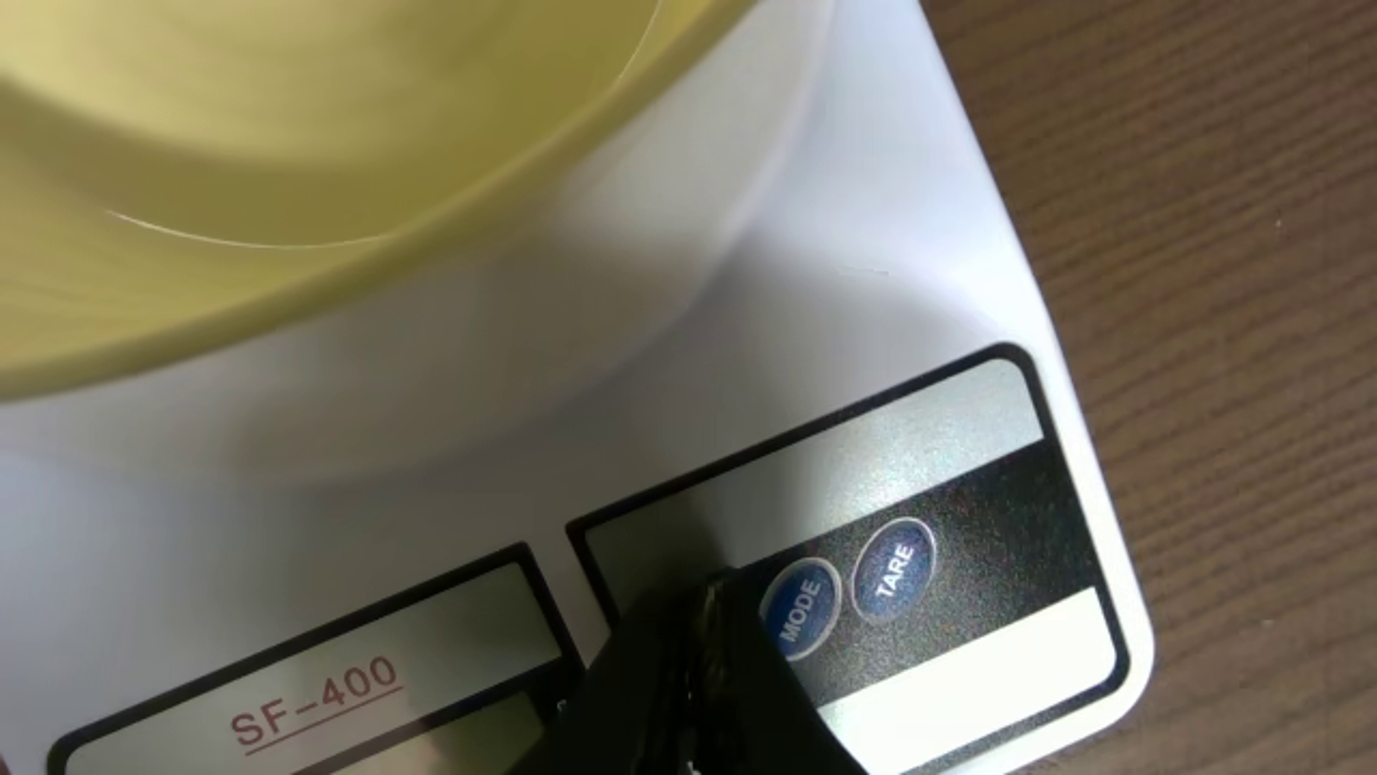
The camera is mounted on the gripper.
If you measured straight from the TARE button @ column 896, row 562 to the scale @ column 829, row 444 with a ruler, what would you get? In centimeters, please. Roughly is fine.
Roughly 2 centimeters.
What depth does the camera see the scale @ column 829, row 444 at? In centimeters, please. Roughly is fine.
Roughly 10 centimeters.
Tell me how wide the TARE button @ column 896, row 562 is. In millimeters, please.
Roughly 14 millimeters.
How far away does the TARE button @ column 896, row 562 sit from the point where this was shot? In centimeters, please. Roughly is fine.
Roughly 10 centimeters.
